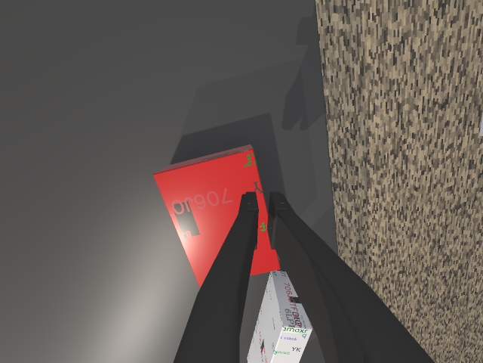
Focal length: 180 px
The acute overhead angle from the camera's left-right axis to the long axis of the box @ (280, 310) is 80 deg.
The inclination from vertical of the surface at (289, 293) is 0 deg.
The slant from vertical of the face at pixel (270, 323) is 0 deg.
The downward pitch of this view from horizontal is 73 deg.
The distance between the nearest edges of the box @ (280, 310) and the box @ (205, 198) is 3.0 centimeters.
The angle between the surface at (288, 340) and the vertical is 90 deg.
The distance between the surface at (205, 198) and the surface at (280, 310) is 12.2 centimeters.
